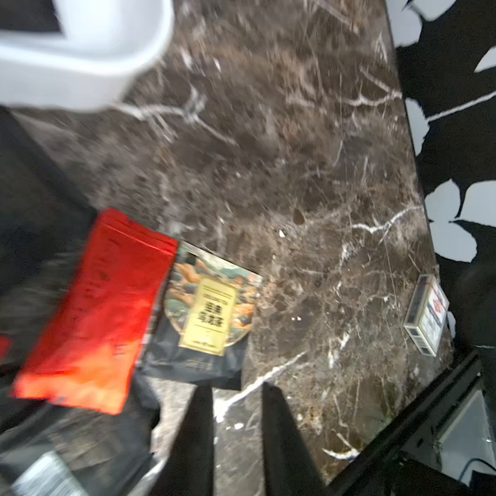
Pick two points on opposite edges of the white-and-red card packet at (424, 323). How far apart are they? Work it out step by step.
True size ≈ 9.9 cm
Opposite edges: (417, 348), (438, 280)
Size in pixels = √((438 - 417)² + (348 - 280)²) = 71 px
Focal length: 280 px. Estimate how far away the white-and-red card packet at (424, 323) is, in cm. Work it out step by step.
Depth = focal length · true size / size in pixels = 280 · 9.9 / 71 = 39.0 cm
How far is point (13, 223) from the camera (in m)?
0.15
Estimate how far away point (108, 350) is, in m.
0.16
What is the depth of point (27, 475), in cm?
14.2
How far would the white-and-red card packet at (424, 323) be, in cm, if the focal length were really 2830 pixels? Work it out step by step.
Depth = focal length · true size / size in pixels = 2830 · 9.9 / 71 = 394.6 cm
